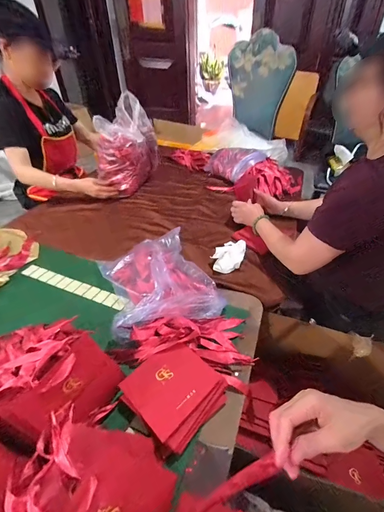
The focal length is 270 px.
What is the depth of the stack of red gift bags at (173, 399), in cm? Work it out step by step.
Edges: (144, 361), (203, 425)
Physical size ≈ 16.6 cm
Size in the image = √((203 - 144)² + (425 - 361)²) = 87 px
Depth = focal length · physical size / size in the image = 270 · 16.6 / 87 = 51.5 cm
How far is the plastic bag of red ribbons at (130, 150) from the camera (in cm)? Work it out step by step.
Edges: (121, 93), (130, 195)
Physical size ≈ 42.1 cm
Size in the image = √((130 - 121)² + (195 - 93)²) = 102 px
Depth = focal length · physical size / size in the image = 270 · 42.1 / 102 = 111.4 cm
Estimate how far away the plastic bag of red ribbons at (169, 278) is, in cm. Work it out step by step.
Edges: (111, 330), (224, 300)
Physical size ≈ 30.6 cm
Size in the image = √((224 - 111)² + (330 - 300)²) = 117 px
Depth = focal length · physical size / size in the image = 270 · 30.6 / 117 = 70.6 cm
